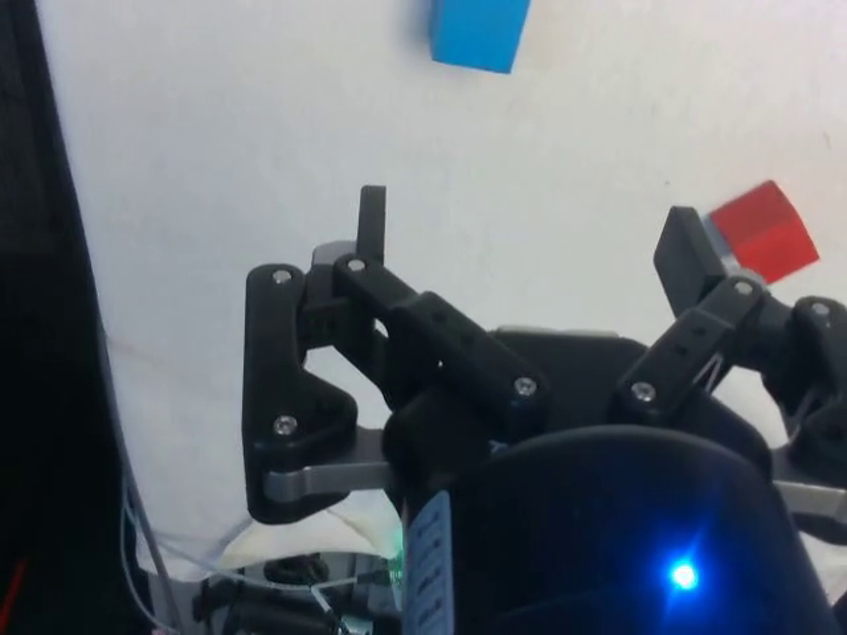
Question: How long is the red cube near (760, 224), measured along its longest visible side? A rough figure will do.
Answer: 3 in

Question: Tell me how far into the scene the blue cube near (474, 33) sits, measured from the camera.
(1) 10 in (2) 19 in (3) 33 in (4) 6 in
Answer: (2) 19 in

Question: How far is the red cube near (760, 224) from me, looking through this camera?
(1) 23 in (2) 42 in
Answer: (1) 23 in

